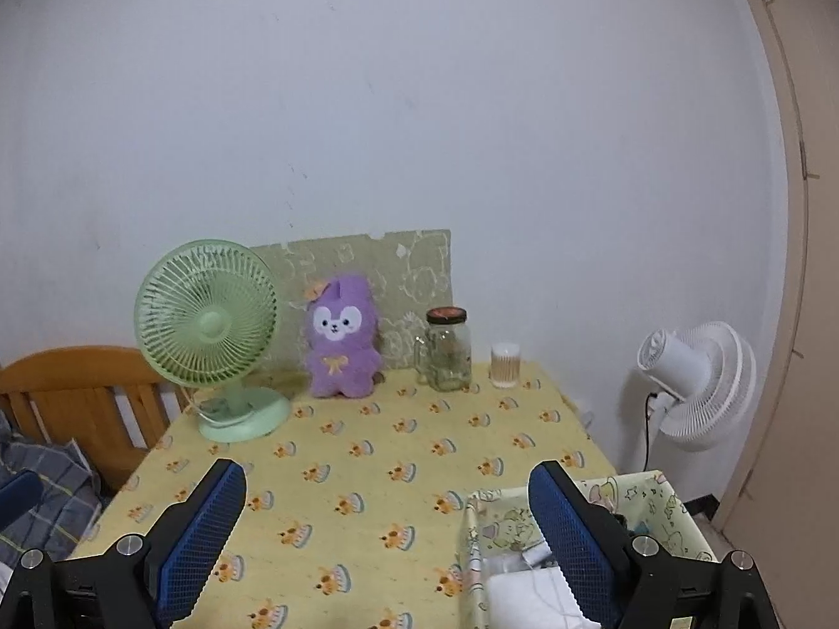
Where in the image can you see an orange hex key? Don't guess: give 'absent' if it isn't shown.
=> absent
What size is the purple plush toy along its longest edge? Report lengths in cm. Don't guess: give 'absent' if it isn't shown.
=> I'd say 22.4 centimeters.
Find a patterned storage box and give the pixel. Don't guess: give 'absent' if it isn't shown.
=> (664, 505)
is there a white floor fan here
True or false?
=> True
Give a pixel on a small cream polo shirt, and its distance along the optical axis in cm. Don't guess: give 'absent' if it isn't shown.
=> absent
